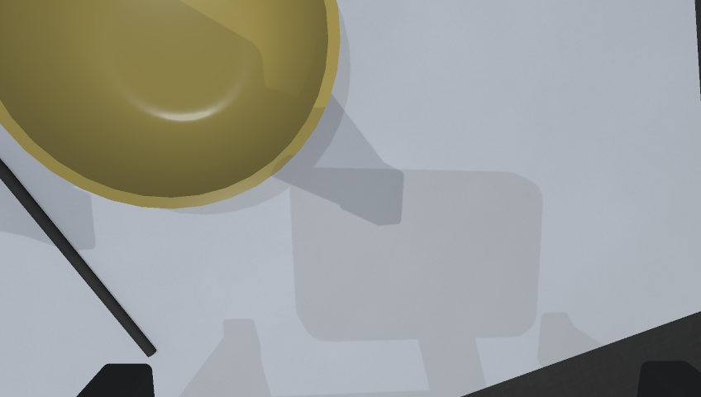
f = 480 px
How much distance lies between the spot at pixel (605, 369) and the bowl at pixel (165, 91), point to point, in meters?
0.191

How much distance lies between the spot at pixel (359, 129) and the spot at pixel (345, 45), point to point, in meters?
0.026

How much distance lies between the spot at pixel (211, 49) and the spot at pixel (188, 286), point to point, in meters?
0.074

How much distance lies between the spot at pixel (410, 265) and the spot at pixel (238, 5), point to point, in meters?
0.098

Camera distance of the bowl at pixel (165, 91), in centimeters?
13.6

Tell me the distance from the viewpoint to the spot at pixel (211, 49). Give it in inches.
5.3

